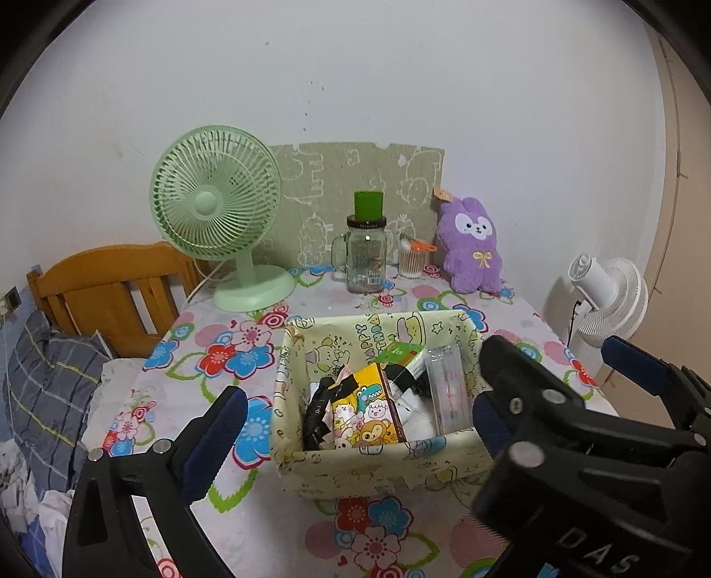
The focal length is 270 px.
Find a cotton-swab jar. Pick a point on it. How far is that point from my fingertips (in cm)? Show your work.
Where the fingertips would meet: pixel (357, 382), depth ≈ 13.1 cm
Cotton-swab jar: pixel (411, 260), depth ≈ 55.8 cm
Forward = object depth − fingertip depth = 55.8 − 13.1 = 42.7 cm
Right of the fingertips ≈ 11.2 cm
Down from the fingertips ≈ -13.9 cm
Straight-line distance = √(forward² + right² + down²) = √(42.7² + 11.2² + (-13.9)²) = 46.3 cm
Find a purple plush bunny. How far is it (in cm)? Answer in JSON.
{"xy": [472, 245], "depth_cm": 50.4}
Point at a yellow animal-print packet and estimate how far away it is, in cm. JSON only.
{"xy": [365, 411], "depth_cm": 19.7}
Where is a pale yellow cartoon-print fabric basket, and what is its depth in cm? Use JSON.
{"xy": [382, 463], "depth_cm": 15.7}
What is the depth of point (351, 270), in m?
0.495
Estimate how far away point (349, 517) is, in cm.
18.9
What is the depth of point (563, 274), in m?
0.702
